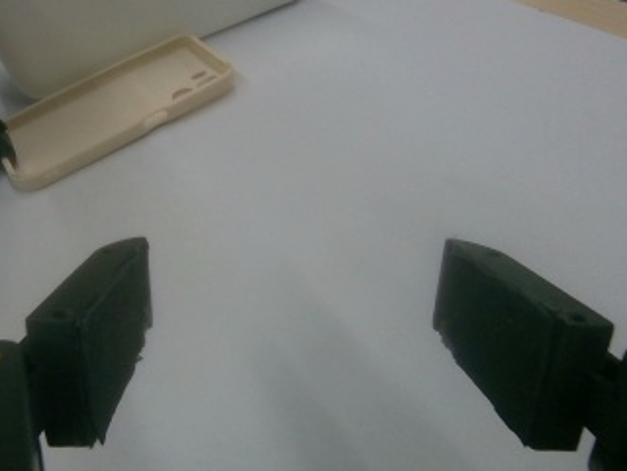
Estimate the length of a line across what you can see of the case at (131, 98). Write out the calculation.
Real span ≈ 16.9 cm
Endpoints: (4, 162), (216, 56)
Span in pixels = √((216 − 4)² + (162 − 56)²) = 237 px
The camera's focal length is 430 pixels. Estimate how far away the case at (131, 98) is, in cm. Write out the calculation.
Depth = focal length × real span / span in pixels = 430 × 16.9 / 237 = 30.7 cm
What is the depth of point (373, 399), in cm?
16.8
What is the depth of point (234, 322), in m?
0.197
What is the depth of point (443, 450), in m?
0.154
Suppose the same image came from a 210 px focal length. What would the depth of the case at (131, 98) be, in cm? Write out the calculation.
Depth = focal length × real span / span in pixels = 210 × 16.9 / 237 = 15.0 cm
